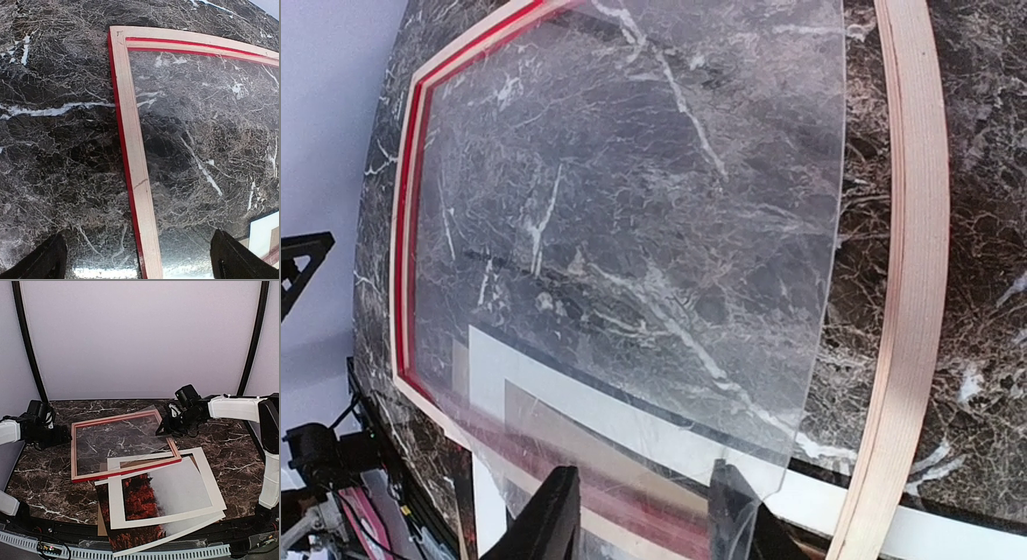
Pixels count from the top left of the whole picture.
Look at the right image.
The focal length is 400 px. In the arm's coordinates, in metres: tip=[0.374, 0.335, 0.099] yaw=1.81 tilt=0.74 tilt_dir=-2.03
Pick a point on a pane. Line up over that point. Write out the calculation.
Pane: pixel (632, 210)
Where the gripper would land: (756, 400)
Offset right in the image ≈ -0.064 m
Offset up in the image ≈ 0.087 m
Image right, in the arm's axes = (cos(yaw), sin(yaw)) = (cos(1.81), sin(1.81)) = (-0.237, 0.972)
Image up, in the arm's axes = (-sin(yaw), cos(yaw)) = (-0.972, -0.237)
Move = offset right · image right + offset up · image up = -0.064 · (-0.237, 0.972) + 0.087 · (-0.972, -0.237) = (-0.069, -0.083) m
Goal = tip + move = (0.374, 0.335) + (-0.069, -0.083) = (0.305, 0.252) m
Distance to move = √((-0.069)² + (-0.083)²) = 0.108 m
Lined up already (within 0.02 m)? 0.108 ≥ 0.02, so no
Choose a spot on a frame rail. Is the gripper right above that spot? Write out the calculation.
Frame rail: pixel (910, 233)
Where the gripper would land: (756, 400)
Offset right in the image ≈ 0.063 m
Offset up in the image ≈ 0.067 m
Image right, in the arm's axes = (cos(yaw), sin(yaw)) = (cos(1.81), sin(1.81)) = (-0.237, 0.972)
Image up, in the arm's axes = (-sin(yaw), cos(yaw)) = (-0.972, -0.237)
Move = offset right · image right + offset up · image up = 0.063 · (-0.237, 0.972) + 0.067 · (-0.972, -0.237) = (-0.080, 0.045) m
Goal = tip + move = (0.374, 0.335) + (-0.080, 0.045) = (0.294, 0.380) m
Distance to move = √((-0.080)² + 0.045²) = 0.092 m
Lined up (within 0.02 m)? 0.092 ≥ 0.02, so no
